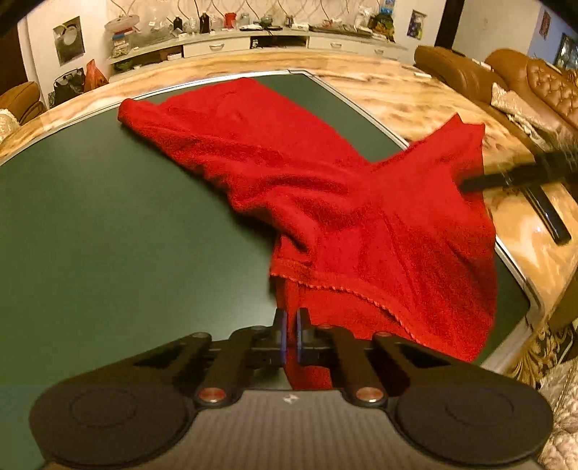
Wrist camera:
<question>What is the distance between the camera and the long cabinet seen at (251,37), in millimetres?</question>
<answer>1428 millimetres</answer>
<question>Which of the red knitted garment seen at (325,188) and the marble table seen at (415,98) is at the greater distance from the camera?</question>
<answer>The marble table</answer>
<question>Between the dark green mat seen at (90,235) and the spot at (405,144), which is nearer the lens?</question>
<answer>The dark green mat seen at (90,235)</answer>
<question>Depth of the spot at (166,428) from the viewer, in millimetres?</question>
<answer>44 millimetres</answer>
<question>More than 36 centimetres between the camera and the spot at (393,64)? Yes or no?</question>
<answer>Yes</answer>
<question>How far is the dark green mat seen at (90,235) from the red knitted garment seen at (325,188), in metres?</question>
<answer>0.223 metres</answer>
